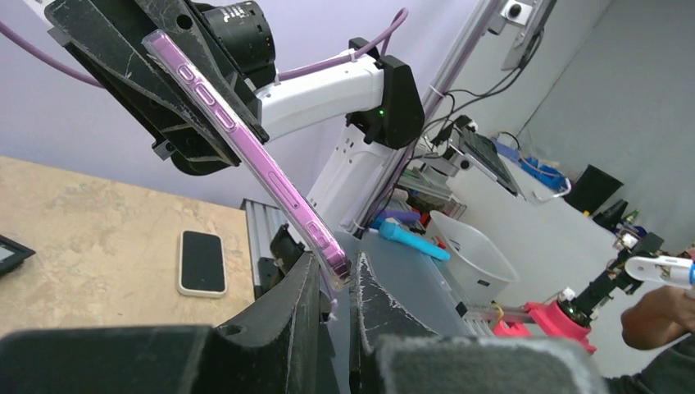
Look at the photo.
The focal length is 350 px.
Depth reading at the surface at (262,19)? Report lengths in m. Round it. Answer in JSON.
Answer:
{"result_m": 0.30}
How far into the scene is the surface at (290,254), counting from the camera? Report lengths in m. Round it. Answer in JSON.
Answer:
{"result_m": 0.55}
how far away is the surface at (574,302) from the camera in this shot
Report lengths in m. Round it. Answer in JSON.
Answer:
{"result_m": 0.94}
